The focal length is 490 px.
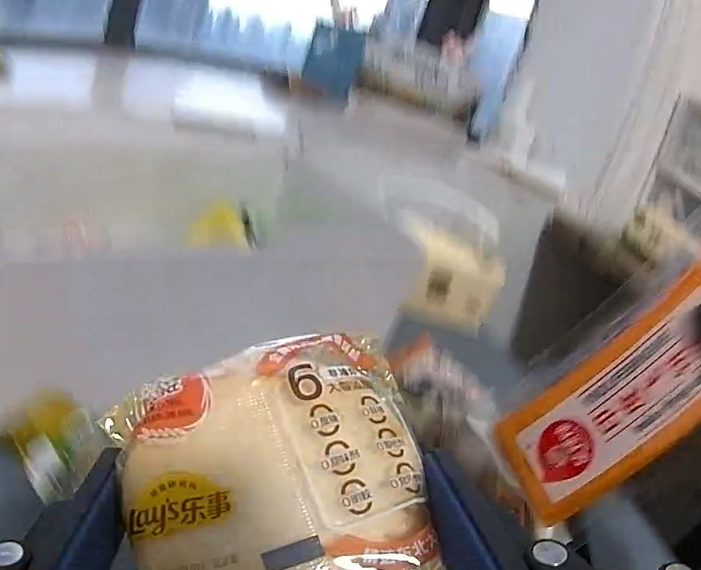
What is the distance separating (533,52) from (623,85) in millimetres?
217

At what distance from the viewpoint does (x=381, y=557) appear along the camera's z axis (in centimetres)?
9.0

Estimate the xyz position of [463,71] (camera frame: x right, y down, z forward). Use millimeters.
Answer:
(240, -433, 908)

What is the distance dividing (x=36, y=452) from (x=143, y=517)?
0.527 ft

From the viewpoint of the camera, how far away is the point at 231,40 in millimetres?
938

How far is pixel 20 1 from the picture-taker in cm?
67.8

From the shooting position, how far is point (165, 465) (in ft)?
0.306

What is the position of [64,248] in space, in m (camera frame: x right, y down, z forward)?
(-0.128, -0.019, 0.193)

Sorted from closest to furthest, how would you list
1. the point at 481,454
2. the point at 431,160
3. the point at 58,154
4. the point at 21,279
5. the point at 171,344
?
1. the point at 21,279
2. the point at 171,344
3. the point at 481,454
4. the point at 58,154
5. the point at 431,160

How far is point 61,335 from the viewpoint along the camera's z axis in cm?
21.5

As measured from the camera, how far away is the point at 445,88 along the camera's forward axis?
91.1 cm

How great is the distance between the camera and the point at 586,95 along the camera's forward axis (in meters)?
0.788

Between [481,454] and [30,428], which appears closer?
[30,428]

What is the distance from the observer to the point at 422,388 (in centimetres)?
34.0

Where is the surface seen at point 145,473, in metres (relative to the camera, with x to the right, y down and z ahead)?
(-0.043, 0.040, 0.092)

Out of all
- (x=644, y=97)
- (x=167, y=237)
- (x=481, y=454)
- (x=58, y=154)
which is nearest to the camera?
(x=481, y=454)

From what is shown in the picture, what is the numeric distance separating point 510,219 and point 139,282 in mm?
630

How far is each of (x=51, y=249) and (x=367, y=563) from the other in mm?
187

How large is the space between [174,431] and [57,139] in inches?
13.57

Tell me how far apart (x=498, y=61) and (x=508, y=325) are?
60.9cm

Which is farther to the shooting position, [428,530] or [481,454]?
[481,454]

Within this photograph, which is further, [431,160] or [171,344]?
[431,160]

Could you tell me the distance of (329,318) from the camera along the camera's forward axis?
0.328m
